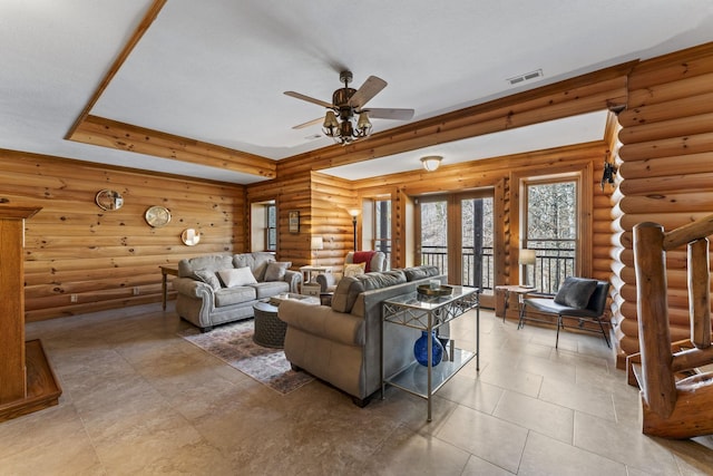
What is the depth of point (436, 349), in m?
2.496
